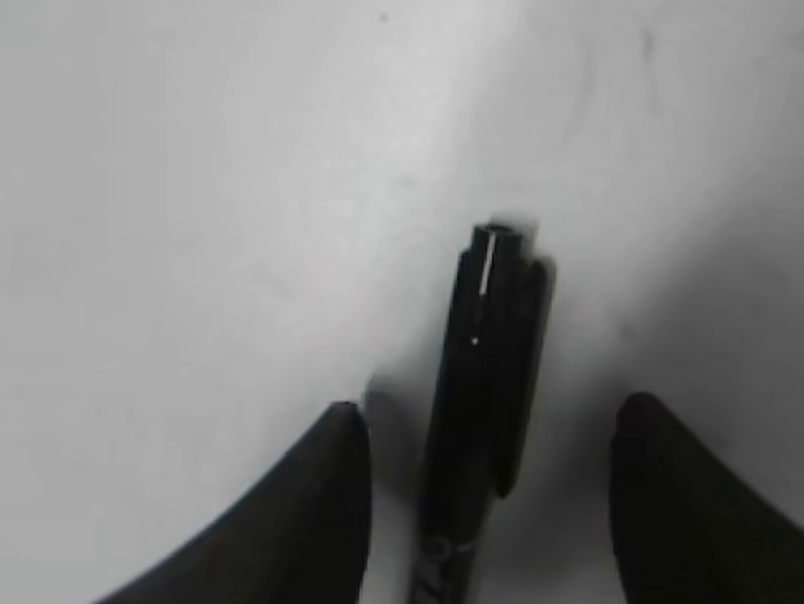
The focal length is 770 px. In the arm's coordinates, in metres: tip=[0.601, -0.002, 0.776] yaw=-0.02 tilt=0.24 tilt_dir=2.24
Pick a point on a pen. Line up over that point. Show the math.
Pen: pixel (494, 346)
Where the gripper would land: (492, 462)
Error right in the image ≈ 0.002 m
Error up in the image ≈ 0.023 m
Image right, in the arm's axes = (cos(yaw), sin(yaw)) = (cos(-0.02), sin(-0.02)) = (1.000, -0.020)
Image up, in the arm's axes = (-sin(yaw), cos(yaw)) = (0.020, 1.000)
Move = error right · image right + error up · image up = 0.002 · (1.000, -0.020) + 0.023 · (0.020, 1.000) = (0.002, 0.023) m
Target = tip + move = (0.601, -0.002) + (0.002, 0.023) = (0.603, 0.021) m
Distance to move = √(0.002² + 0.023²) = 0.023 m
Lined up to begin with (within 0.02 m)? 0.023 ≥ 0.02, so no
